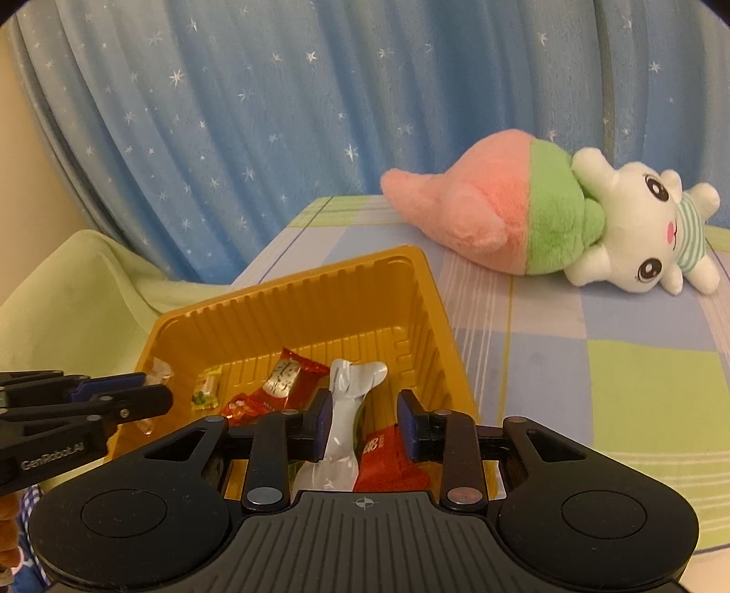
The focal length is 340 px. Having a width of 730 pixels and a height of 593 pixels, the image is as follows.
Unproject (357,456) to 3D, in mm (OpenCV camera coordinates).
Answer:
(-5, 93, 212)

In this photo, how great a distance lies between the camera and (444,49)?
380 mm

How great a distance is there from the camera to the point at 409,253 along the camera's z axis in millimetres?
270

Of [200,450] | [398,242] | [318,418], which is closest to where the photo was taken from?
[200,450]

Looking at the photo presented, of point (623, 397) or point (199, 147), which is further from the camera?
point (199, 147)

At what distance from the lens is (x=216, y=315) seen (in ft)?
0.996

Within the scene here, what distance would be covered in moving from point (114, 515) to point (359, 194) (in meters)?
0.583

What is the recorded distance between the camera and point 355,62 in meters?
0.416

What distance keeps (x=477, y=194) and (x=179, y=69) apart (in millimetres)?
636

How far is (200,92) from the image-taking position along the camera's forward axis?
1.686 ft

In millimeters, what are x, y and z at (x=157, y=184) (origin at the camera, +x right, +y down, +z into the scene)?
(-577, -367, 775)

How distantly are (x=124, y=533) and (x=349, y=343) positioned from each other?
27.2cm

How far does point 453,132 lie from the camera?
478 millimetres

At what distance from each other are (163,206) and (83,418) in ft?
3.020

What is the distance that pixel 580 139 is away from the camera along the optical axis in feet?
1.086

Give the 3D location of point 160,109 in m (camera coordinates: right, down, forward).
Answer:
(-0.510, -0.517, 0.628)

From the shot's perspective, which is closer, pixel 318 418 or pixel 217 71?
pixel 318 418

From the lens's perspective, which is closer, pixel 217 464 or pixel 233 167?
pixel 217 464

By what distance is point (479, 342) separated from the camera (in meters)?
0.276

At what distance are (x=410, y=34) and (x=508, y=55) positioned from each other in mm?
155

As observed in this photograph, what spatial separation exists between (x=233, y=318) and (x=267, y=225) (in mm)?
507

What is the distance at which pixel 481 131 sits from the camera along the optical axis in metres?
0.481

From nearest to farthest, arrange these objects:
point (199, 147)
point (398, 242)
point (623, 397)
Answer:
point (623, 397), point (398, 242), point (199, 147)
